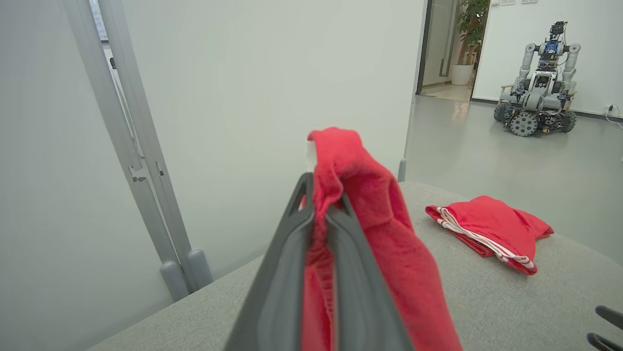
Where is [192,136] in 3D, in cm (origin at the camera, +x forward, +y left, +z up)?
(55.0, 27.5, 7.4)

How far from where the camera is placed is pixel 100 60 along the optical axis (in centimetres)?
41.4

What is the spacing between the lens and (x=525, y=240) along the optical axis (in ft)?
1.372

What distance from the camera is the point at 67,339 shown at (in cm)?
50.7

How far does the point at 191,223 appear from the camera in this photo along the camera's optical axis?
614 mm

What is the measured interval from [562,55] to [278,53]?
3032 mm

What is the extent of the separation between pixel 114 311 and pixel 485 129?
3074 mm

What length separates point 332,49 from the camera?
0.711 metres

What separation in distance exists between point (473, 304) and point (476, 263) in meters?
0.091

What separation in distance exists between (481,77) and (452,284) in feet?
13.125

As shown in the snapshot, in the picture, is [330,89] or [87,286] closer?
[87,286]

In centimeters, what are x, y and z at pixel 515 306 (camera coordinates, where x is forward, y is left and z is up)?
(32.6, -29.5, -20.0)

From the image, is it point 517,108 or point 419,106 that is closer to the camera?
point 517,108

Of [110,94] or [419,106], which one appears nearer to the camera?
[110,94]

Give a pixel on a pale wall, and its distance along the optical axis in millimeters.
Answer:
[244,73], 577 millimeters

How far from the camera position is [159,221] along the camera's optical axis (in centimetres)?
56.3

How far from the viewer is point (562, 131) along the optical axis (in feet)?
7.499

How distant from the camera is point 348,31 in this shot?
725mm
